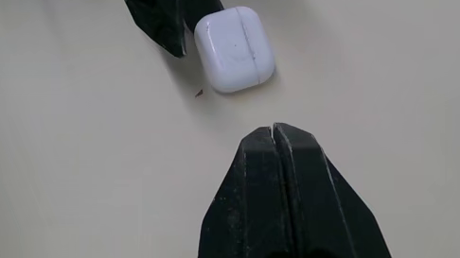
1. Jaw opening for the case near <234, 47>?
It's about 4.4cm across.
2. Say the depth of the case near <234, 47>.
Roughly 23.2cm from the viewpoint.
